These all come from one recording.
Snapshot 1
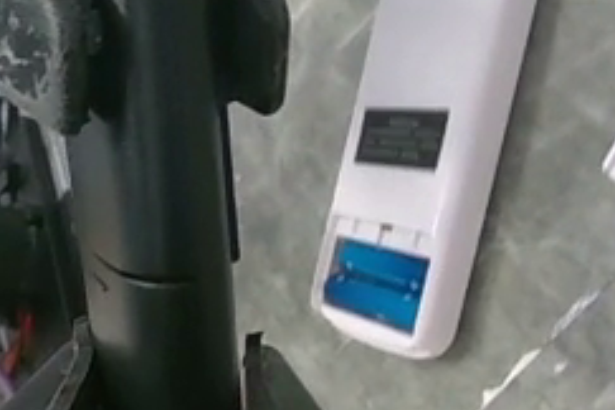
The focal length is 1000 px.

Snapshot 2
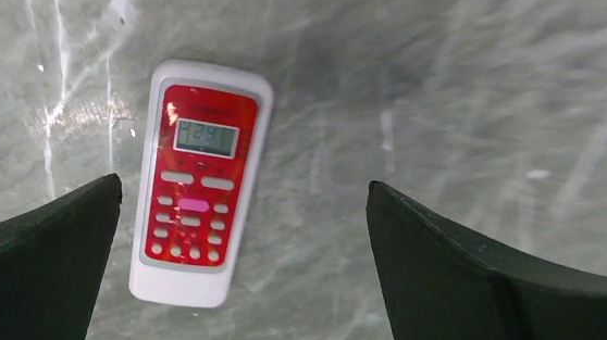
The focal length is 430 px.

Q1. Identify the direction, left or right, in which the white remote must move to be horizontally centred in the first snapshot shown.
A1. Left

